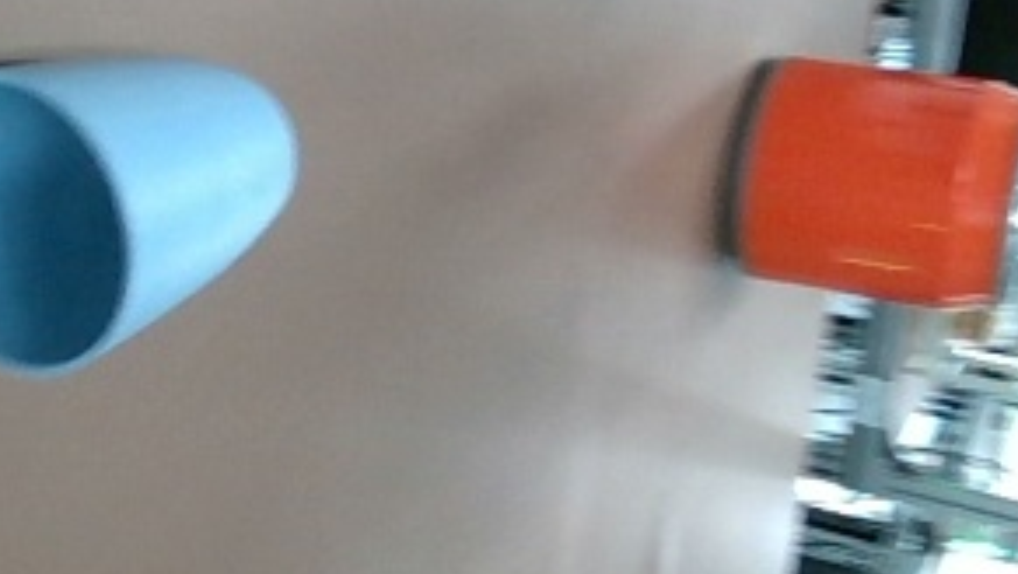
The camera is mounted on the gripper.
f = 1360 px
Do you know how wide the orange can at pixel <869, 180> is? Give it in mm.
200 mm
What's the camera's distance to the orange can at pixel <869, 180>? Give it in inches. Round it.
38 in
